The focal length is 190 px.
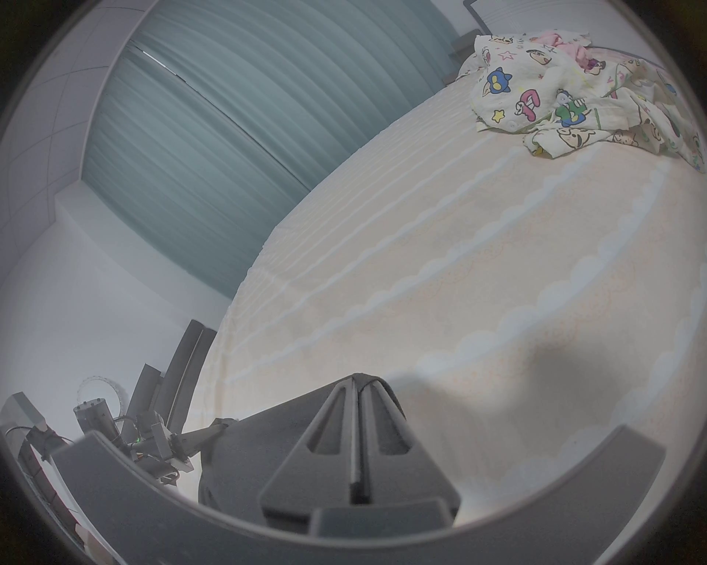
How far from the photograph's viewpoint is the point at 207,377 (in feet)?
1.44

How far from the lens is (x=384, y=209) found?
0.28m

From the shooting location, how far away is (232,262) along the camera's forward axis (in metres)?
1.80

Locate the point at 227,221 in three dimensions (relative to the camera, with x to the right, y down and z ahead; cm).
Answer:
(-114.6, -56.2, 150.9)

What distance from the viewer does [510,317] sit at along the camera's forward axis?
93 mm

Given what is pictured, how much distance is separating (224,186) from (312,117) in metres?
0.89

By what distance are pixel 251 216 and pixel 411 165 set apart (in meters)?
1.60

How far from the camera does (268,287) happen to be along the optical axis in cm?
45.9

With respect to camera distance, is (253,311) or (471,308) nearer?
(471,308)

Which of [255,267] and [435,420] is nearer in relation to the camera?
[435,420]

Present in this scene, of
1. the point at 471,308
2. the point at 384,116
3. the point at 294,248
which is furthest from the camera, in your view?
the point at 384,116

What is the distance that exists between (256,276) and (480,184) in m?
0.71

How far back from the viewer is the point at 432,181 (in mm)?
234

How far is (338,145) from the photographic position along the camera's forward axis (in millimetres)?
1195

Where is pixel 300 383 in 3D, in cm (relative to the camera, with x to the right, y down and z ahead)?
(-5.4, 10.4, 18.1)

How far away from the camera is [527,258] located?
0.331 feet

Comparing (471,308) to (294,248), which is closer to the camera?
(471,308)

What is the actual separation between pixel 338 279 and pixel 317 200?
1.990 feet

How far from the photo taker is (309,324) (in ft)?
0.77

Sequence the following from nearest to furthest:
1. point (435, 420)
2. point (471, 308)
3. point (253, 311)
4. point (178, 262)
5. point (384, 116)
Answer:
point (435, 420)
point (471, 308)
point (253, 311)
point (384, 116)
point (178, 262)

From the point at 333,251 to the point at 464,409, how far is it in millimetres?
279

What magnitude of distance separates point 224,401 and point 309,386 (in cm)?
25.0

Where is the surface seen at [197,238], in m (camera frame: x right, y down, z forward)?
(-1.556, -0.445, 1.557)
